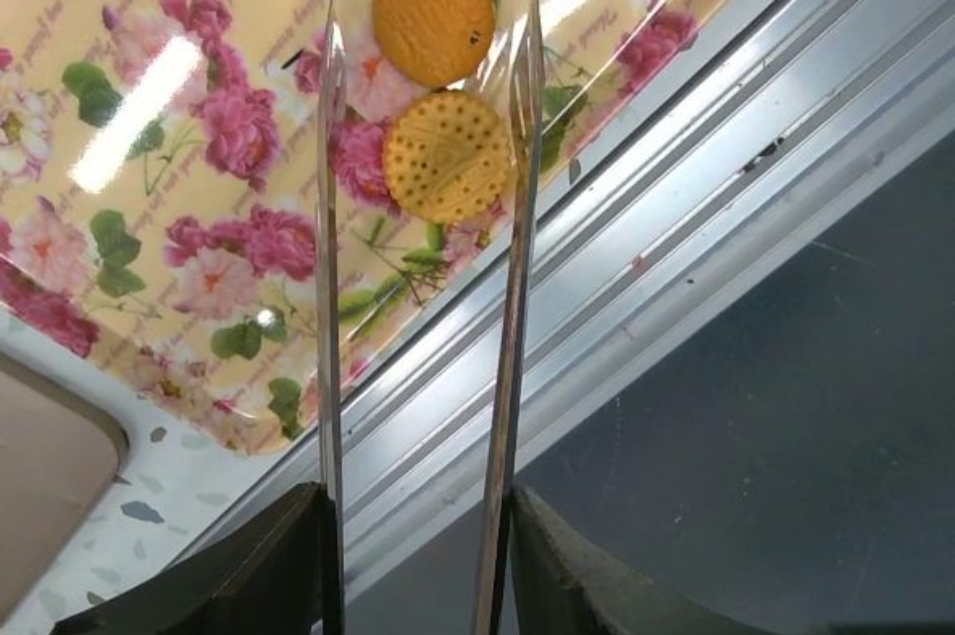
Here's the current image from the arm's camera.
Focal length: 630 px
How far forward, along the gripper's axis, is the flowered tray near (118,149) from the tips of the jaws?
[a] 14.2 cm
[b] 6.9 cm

a

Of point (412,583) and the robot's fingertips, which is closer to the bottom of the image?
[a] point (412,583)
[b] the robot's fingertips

a

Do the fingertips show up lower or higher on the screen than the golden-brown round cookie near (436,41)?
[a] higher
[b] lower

b

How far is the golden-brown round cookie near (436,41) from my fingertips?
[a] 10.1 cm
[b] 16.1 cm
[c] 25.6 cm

b

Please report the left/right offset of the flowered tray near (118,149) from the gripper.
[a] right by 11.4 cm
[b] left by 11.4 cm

b

